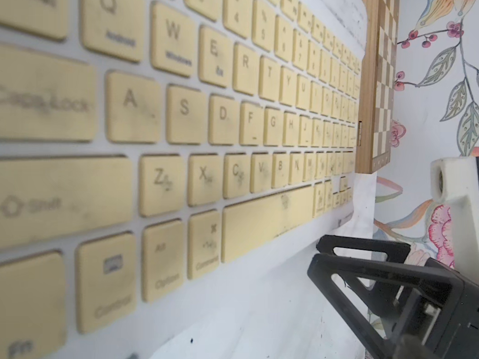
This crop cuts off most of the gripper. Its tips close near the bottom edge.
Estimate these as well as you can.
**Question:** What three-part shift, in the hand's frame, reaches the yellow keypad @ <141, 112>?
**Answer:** 2.3 cm left, then 7.0 cm up, then 0.5 cm forward.

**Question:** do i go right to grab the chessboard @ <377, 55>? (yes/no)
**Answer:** Yes.

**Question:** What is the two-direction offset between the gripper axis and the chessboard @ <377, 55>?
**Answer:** 13.9 cm right, then 5.2 cm up.

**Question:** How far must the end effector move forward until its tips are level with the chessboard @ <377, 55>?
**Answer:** Approx. 28.1 cm.

